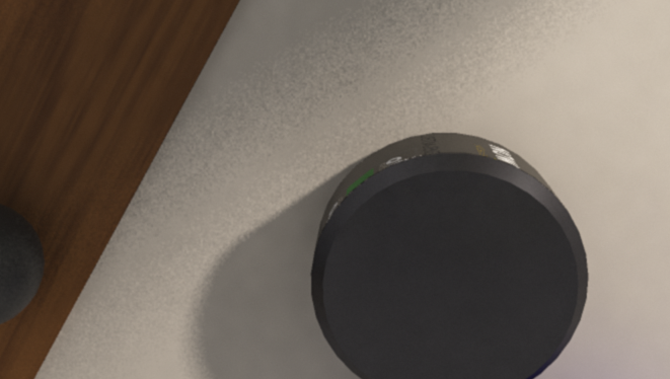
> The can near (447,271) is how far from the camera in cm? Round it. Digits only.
23
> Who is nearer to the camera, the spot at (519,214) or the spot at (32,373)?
spot at (519,214)
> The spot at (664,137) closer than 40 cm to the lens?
Yes
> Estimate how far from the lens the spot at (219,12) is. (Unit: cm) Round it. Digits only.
24
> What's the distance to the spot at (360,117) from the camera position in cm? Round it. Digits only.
25
